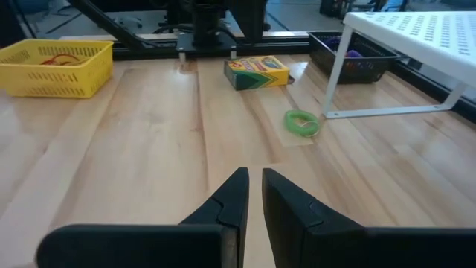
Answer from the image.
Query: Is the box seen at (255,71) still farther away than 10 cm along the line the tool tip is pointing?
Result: Yes.
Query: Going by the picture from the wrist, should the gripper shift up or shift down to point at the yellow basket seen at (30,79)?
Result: Up.
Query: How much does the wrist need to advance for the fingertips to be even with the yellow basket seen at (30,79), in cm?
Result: Approx. 25.3 cm.
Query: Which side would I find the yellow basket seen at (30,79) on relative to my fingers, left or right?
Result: Left.
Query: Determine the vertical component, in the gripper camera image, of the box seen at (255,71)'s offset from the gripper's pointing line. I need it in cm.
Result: Up 1.4 cm.
